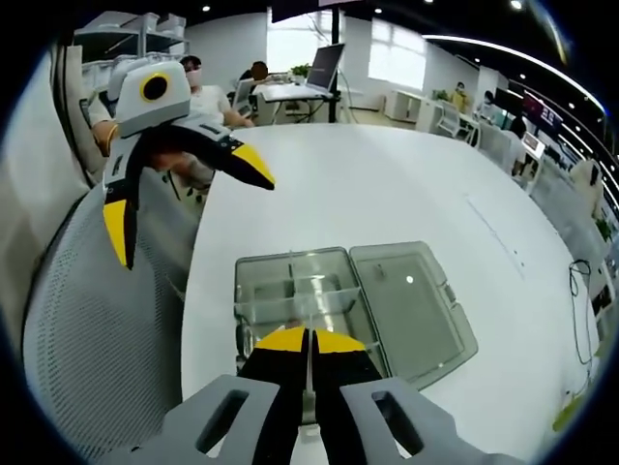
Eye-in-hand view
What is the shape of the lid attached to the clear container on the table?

The lid is rectangular with rounded corners.

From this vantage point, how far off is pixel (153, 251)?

242 millimetres

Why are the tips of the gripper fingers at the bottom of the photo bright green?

They are yellow, not green.

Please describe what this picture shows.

The picture shows a wide-angle view of a white table in an office, with an open transparent compartment box in front of a gripper with yellow-tipped black fingers, a second similar gripper at the left, and people and desks in the background.

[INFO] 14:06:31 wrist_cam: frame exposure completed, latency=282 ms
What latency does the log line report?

282 ms

